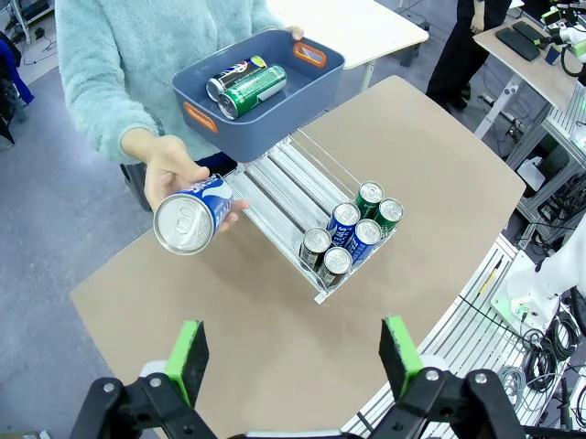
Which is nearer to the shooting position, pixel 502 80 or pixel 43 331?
pixel 43 331

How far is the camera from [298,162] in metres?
0.822

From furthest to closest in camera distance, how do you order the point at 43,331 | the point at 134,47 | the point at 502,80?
the point at 502,80
the point at 43,331
the point at 134,47

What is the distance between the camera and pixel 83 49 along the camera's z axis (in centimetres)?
45.0

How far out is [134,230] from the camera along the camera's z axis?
5.397 ft

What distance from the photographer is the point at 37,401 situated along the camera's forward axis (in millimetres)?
1134

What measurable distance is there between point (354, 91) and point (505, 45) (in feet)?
3.860

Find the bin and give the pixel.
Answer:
(311,77)

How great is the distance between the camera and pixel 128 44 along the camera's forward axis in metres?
0.508

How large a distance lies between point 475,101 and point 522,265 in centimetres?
213.7

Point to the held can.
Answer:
[193,220]

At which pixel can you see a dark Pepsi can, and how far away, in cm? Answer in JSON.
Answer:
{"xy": [233, 75], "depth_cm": 54.7}

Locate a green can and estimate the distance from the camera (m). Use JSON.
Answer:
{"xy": [255, 91], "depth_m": 0.553}

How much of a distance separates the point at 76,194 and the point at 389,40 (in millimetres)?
1884

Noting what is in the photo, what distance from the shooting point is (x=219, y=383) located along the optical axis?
583mm

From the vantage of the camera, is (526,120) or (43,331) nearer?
(43,331)

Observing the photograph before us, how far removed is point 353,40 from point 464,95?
1.765m

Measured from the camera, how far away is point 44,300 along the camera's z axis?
4.546ft

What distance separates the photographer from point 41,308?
136.2 centimetres

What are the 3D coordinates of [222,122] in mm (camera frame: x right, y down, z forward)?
(-112, -157, 491)

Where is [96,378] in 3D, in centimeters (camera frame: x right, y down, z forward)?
(-95.9, 75.4, 126.6)
